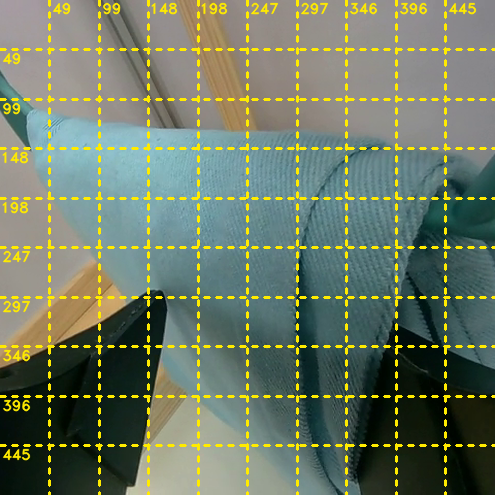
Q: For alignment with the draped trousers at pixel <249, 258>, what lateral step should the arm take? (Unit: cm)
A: Right by 0.1 cm.
